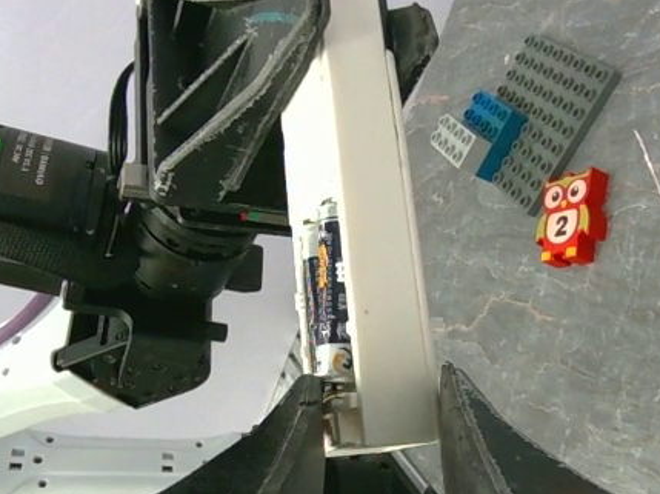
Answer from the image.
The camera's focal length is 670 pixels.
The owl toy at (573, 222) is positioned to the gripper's right.
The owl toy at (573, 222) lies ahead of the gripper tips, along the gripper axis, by 275 millimetres.
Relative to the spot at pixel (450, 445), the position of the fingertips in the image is higher.
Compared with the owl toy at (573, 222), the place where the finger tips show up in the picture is lower.
